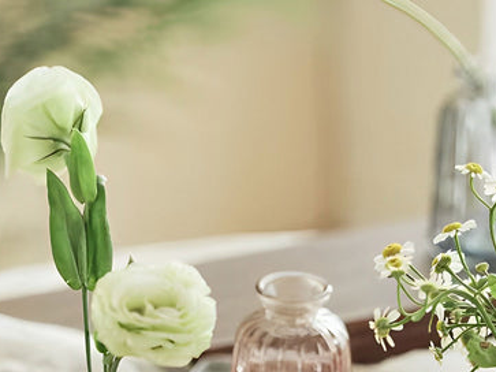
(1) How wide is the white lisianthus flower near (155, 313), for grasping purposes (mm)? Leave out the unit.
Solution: 49
